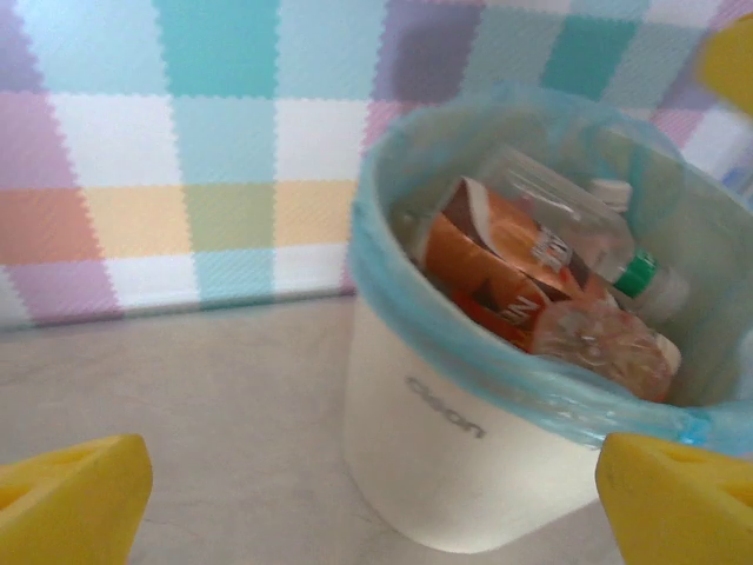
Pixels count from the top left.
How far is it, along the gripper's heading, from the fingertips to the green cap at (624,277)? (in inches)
Around 8.2 inches to go.
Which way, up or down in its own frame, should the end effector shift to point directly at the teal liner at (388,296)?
In the end effector's frame, the vertical direction toward the teal liner at (388,296) is down.
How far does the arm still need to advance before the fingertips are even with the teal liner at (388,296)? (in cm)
12.6 centimetres along the approach axis.
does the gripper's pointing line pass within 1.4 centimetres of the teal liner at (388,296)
Nope
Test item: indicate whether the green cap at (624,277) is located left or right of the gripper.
Right, judging by the image.
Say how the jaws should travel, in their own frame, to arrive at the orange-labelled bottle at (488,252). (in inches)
The hand-frame displacement from the fingertips to the orange-labelled bottle at (488,252) is 2.5 inches right, 0.9 inches down and 6.4 inches forward.
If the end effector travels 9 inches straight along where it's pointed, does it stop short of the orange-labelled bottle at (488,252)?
Nope
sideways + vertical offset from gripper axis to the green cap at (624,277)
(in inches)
The alignment correction needed for the green cap at (624,277) in the end effector's frame is 6.7 inches right and 2.3 inches down.
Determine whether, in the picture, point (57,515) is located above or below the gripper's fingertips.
Point (57,515) appears below the gripper's fingertips in the picture.
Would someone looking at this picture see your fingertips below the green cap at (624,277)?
Yep.
